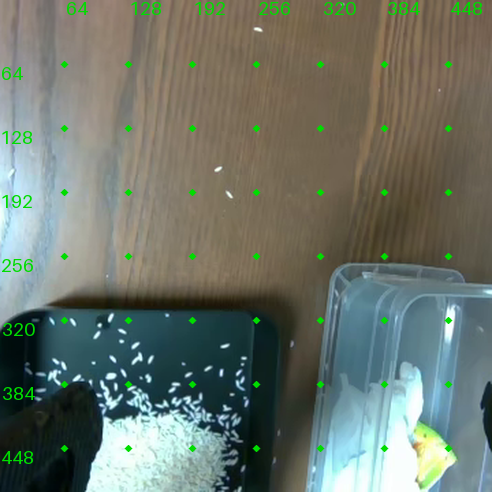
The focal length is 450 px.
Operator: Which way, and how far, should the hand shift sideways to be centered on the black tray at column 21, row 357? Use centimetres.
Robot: 18.9 cm left
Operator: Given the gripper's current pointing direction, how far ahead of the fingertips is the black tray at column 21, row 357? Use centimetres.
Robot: 17.4 cm
